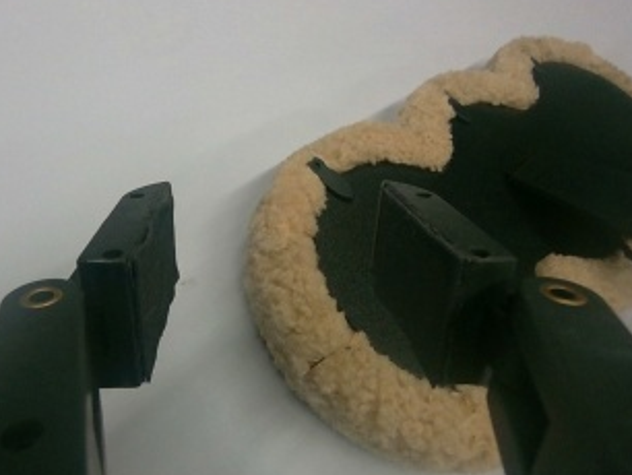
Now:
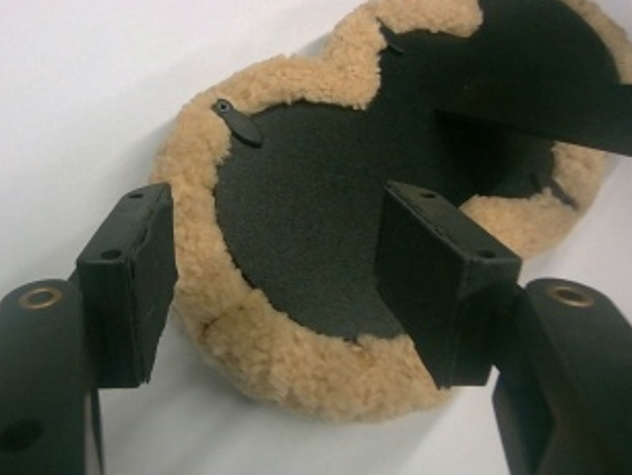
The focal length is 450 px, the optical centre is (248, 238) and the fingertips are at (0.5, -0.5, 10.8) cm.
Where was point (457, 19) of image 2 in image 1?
[516, 94]
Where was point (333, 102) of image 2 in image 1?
[413, 164]
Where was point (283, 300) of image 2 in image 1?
[384, 344]
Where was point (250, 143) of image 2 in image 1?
[343, 198]
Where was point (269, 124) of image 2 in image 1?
[358, 182]
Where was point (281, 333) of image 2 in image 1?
[386, 375]
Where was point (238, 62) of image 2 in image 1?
[326, 126]
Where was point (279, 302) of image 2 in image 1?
[380, 346]
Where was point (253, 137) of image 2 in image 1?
[345, 192]
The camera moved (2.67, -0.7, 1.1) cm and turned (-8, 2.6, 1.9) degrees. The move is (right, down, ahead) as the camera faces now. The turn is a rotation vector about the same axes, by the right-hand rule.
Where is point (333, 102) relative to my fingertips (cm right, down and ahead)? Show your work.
Same point in image 1: (413, 164)
Lens distortion: small
With the camera's turn undone = (413, 164) rotated by (8, -2.6, -1.9) degrees = (392, 94)
Shift in x = 392 - 333 = 59 px
Pixels from centre = 392 - 248 = 144 px
Depth = (focal length · move right - pixels from centre · move ahead) / shift = (450 · 2.67 - 144 · 1.1) / 59 = (1201.5 - 158.4) / 59 = 1043.1 / 59 = 17.7 cm
Right of the camera = (x - centre x) · depth / focal length = (333 - 248) · 17.7 / 450 = 3.3 cm
Down from the camera = (y - centre y) · depth / focal length = (102 - 238) · 17.7 / 450 = -5.3 cm
Offset = (right, down, depth) - fingertips = (3.3, -5.3, 17.7) - (0.5, -0.5, 10.8) = (2.8, -4.8, 6.9) cm
If I closed now, would that point be between the fingertips? no
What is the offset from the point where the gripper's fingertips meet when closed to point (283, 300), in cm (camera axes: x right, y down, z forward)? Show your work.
Same point in image 1: (384, 344)
Lens distortion: small
With the camera's turn undone = (384, 344) rotated by (8, -2.6, -1.9) degrees = (362, 274)
Shift in x = 362 - 283 = 79 px
Pixels from centre = 362 - 248 = 114 px
Depth = (focal length · move right - pixels from centre · move ahead) / shift = (450 · 2.67 - 114 · 1.1) / 79 = (1201.5 - 125.4) / 79 = 1076.1 / 79 = 13.6 cm
Right of the camera = (x - centre x) · depth / focal length = (283 - 248) · 13.6 / 450 = 1.1 cm
Down from the camera = (y - centre y) · depth / focal length = (300 - 238) · 13.6 / 450 = 1.9 cm
Offset = (right, down, depth) - fingertips = (1.1, 1.9, 13.6) - (0.5, -0.5, 10.8) = (0.6, 2.4, 2.8) cm
If I closed now, would that point be between the fingertips? no
